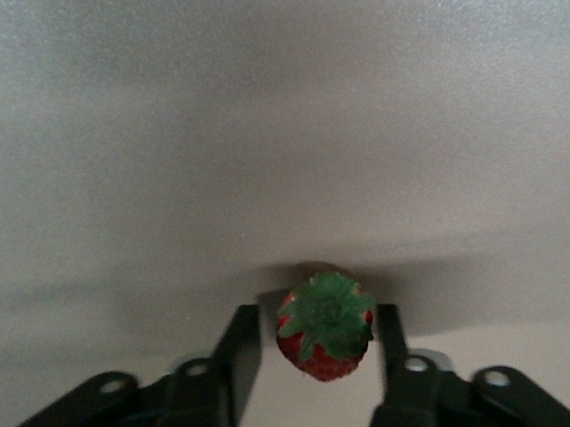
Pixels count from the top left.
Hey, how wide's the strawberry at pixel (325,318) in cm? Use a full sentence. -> The real width of the strawberry at pixel (325,318) is roughly 2.9 centimeters.
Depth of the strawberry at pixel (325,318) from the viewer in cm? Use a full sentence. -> In this image, the depth of the strawberry at pixel (325,318) is roughly 13.5 centimeters.
